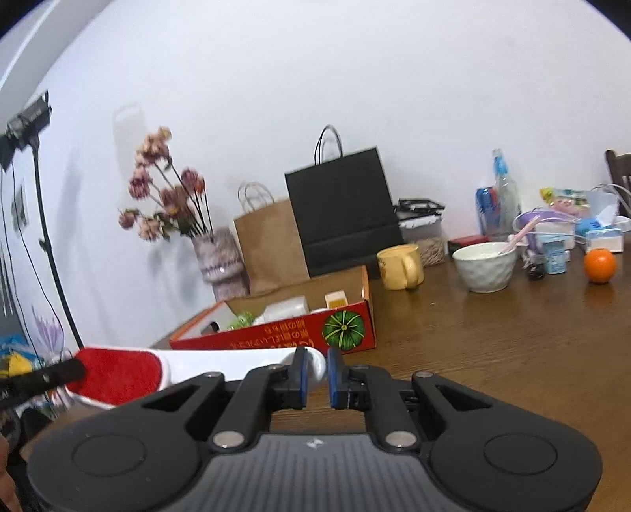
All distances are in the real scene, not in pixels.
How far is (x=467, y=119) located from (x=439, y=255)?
0.42m

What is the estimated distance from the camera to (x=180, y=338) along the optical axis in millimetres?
469

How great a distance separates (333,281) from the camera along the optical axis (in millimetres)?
608

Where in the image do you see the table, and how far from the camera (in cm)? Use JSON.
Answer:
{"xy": [512, 346], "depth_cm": 28.5}

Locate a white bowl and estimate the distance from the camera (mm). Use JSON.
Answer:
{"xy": [484, 266], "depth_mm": 423}

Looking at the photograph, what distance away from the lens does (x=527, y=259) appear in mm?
506

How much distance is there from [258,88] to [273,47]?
0.16m

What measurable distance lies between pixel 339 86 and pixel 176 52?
0.69 metres

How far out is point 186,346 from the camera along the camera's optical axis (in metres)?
0.43

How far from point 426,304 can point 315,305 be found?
0.771ft

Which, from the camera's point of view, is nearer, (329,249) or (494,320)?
(494,320)

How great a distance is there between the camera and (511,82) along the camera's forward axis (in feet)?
1.93

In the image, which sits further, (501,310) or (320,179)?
(320,179)

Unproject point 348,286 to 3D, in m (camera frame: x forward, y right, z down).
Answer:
(0.605, 0.065, 0.004)

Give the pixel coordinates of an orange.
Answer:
(599,266)

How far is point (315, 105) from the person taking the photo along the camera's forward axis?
0.75 meters

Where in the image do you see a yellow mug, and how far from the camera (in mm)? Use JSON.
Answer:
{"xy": [400, 266], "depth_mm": 589}

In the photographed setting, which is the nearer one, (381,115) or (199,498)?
(199,498)

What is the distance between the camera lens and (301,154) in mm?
807

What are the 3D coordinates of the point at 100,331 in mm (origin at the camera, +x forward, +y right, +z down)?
(1244, -1159, 255)

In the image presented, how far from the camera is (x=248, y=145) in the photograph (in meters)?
0.83
